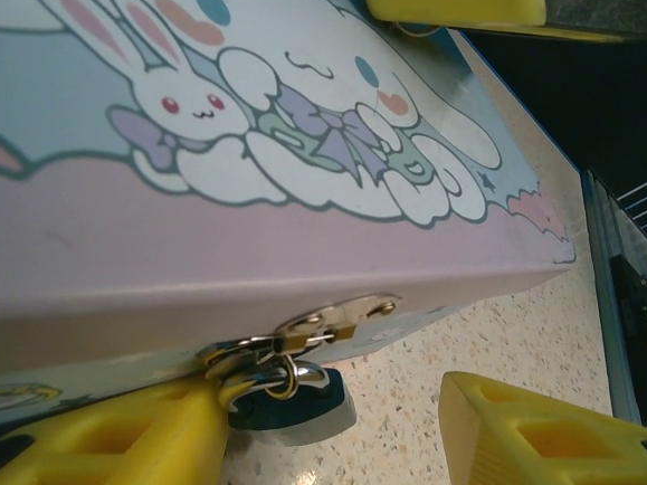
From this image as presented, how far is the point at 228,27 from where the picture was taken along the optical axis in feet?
0.20

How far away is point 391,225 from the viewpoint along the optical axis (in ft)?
0.21

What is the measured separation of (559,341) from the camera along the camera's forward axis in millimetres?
258

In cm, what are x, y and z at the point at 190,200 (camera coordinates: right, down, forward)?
(-1.3, -0.4, 4.3)

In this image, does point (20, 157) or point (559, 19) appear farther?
point (559, 19)

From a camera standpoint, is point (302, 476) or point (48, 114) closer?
point (48, 114)

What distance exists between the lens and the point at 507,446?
0.06 m

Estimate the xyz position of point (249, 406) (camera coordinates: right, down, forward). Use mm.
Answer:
(-14, 31, 84)

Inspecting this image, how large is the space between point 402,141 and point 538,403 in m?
0.05

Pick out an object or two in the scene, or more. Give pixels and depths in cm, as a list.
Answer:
- speckled table [506,341]: 21.9 cm
- tin box [193,246]: 4.1 cm
- hasp [344,315]: 6.5 cm
- padlock [294,405]: 8.3 cm

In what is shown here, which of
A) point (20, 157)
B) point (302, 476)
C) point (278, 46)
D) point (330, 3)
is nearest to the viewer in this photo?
point (20, 157)

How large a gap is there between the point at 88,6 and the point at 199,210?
1.03 inches

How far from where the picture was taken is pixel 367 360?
0.500 ft

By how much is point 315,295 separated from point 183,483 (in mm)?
41

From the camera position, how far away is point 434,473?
0.15 metres

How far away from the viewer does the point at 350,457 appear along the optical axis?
12.8cm

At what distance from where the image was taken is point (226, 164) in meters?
0.05

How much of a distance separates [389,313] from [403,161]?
2.6 centimetres
